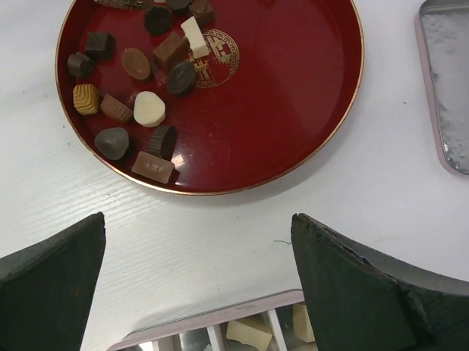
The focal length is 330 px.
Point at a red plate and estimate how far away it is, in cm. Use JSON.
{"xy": [261, 114], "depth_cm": 32.3}
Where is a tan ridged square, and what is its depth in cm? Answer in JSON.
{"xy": [84, 91], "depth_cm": 31.7}
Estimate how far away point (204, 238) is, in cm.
30.3
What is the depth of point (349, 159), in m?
0.308
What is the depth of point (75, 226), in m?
0.124
